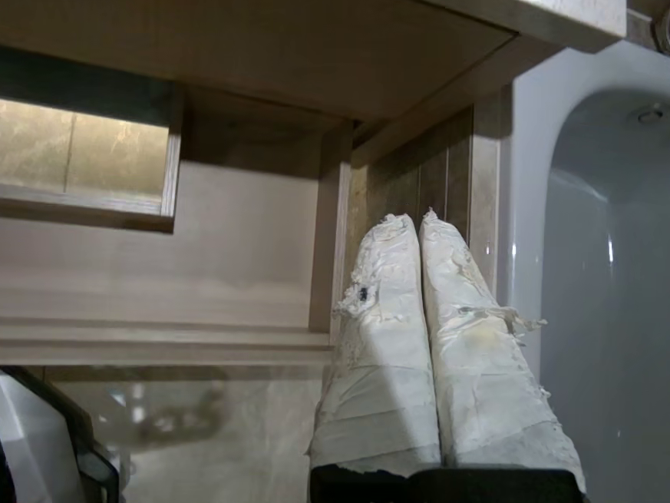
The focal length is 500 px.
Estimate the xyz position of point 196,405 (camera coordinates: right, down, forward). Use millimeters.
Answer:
(-252, 282, 922)

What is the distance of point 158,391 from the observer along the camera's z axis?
904 millimetres

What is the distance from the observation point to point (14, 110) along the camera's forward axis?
0.676m

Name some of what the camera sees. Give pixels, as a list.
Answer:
- bathtub (663,291)

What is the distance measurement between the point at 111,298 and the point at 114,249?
68 millimetres

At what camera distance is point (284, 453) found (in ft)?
3.172

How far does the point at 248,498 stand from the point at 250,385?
20.8 centimetres

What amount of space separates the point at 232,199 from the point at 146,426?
44.4 cm

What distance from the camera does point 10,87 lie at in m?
0.673

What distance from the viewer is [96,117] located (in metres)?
0.706

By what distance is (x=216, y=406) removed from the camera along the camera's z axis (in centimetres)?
93.5

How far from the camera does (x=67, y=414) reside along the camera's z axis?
0.814 metres

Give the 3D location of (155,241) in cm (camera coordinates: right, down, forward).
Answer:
(-25.3, -1.4, 72.7)

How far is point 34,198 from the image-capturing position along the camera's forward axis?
664mm

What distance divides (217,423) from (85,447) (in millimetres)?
215
